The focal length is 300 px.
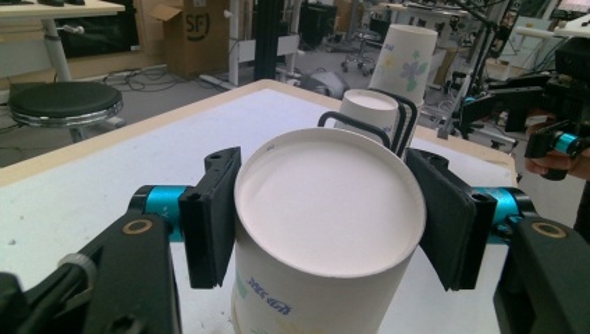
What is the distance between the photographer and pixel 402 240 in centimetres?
8.2

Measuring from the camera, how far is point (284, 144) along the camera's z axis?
0.337ft

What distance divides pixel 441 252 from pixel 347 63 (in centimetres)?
352.4

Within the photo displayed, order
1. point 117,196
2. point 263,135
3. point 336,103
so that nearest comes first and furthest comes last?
point 117,196
point 263,135
point 336,103

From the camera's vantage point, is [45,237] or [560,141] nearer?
[560,141]

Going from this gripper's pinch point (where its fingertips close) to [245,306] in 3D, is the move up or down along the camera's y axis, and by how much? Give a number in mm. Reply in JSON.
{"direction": "down", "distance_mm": 38}

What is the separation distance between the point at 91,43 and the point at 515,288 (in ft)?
9.14

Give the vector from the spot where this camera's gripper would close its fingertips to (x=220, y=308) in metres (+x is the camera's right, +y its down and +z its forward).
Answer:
(-0.069, 0.106, 0.127)

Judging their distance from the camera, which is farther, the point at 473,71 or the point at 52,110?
the point at 473,71

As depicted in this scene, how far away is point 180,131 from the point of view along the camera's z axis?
473 millimetres

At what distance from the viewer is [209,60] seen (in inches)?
98.13

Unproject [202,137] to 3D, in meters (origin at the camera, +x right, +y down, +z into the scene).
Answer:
(-0.143, -0.046, 0.467)

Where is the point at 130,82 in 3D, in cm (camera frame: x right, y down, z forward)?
(-123.0, -62.7, 223.8)

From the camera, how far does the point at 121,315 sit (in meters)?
0.05

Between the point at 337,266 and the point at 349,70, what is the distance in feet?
10.95

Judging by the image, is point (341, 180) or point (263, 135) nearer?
point (341, 180)

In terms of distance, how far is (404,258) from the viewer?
0.08 meters

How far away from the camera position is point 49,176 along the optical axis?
1.146 ft

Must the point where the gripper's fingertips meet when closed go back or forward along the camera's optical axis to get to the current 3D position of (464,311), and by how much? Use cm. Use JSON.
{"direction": "forward", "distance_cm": 15.1}

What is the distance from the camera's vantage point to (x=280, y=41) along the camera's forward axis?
2446 millimetres

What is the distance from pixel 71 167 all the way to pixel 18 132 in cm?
163.3

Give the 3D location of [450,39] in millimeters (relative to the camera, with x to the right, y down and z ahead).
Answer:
(1518, -1246, 2937)

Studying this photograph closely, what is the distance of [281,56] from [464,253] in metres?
2.99

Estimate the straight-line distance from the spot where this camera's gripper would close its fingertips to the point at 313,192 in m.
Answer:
0.02

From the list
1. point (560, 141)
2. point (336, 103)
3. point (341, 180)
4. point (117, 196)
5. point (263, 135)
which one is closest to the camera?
point (341, 180)

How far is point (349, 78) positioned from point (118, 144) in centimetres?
275.4

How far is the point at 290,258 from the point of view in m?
0.08
